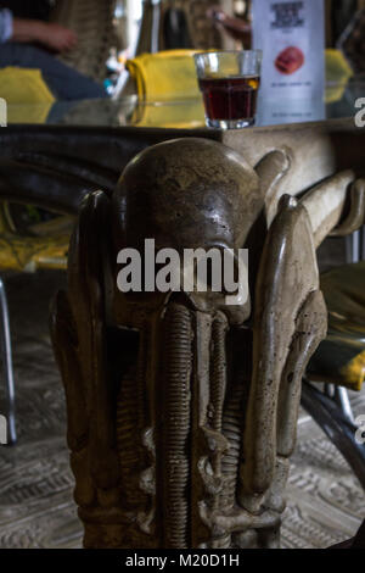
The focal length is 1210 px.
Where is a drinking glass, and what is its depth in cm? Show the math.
Position in the image: (229, 87)
Edges: (228, 51), (230, 128)
Size in the image = √((230 − 228)² + (128 − 51)²) = 77 px
Physical size ≈ 9.9 cm
Distance from the camera = focal length × physical size / size in the image = 1210 × 9.9 / 77 = 155.6 cm
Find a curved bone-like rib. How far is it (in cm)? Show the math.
Position in the image: (275, 340)
Edges: (248, 508), (295, 201)
Size in the image = √((295 − 248)² + (508 − 201)²) = 311 px
Physical size ≈ 33.4 cm
Distance from the camera = focal length × physical size / size in the image = 1210 × 33.4 / 311 = 129.9 cm
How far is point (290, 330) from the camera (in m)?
1.311
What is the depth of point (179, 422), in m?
1.309
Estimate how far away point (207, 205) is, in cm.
129.5
